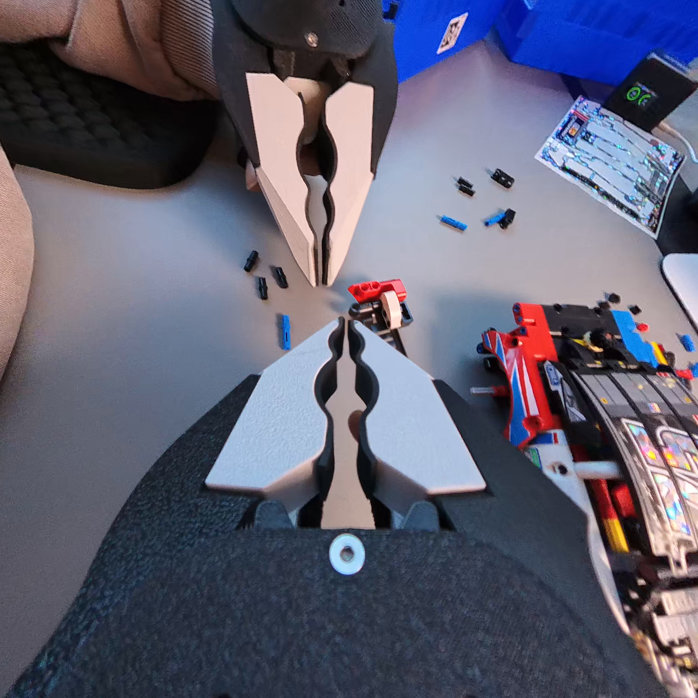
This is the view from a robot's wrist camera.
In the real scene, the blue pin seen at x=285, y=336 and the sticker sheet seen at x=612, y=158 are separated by 46.1 centimetres, point to point.
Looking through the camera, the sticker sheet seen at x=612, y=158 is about 36.0 centimetres away.
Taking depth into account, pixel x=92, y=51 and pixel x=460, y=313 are 31.5 centimetres apart.
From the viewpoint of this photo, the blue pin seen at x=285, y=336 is 19.1 centimetres away.
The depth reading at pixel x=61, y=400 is 15.8 centimetres.
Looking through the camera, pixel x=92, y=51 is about 19.7 centimetres away.
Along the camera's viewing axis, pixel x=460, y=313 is 23.3 centimetres out.
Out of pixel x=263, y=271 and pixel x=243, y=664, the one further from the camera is pixel x=263, y=271.
